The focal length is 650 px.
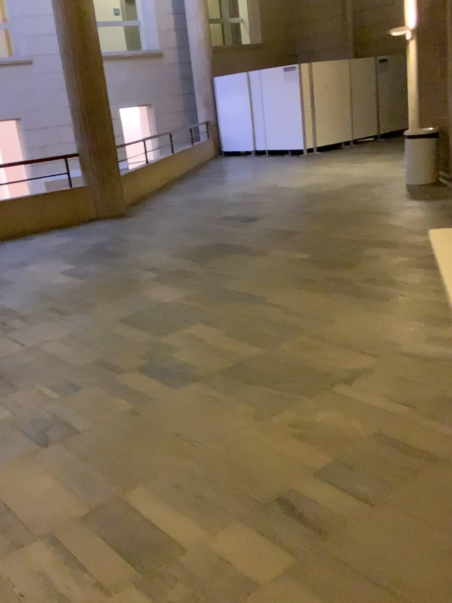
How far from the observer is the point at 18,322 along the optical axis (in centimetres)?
485

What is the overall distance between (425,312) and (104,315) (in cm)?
224

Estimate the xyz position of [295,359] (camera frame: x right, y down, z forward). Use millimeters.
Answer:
(391, 323, 3687)

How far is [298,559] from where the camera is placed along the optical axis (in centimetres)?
212

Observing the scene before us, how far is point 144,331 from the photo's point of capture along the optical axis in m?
4.35

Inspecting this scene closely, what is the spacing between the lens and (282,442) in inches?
112

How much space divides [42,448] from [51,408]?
42 cm

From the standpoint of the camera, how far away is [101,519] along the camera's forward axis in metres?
2.43

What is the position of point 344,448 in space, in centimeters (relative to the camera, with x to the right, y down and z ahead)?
(49, 61, 274)

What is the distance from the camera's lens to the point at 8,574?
2.19m

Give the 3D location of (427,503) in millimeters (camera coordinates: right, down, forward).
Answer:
(715, 715, 2332)

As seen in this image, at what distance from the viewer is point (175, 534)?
2.31 meters

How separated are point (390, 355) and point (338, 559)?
1.67m

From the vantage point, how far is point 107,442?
2979 millimetres

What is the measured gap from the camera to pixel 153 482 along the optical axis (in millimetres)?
2634
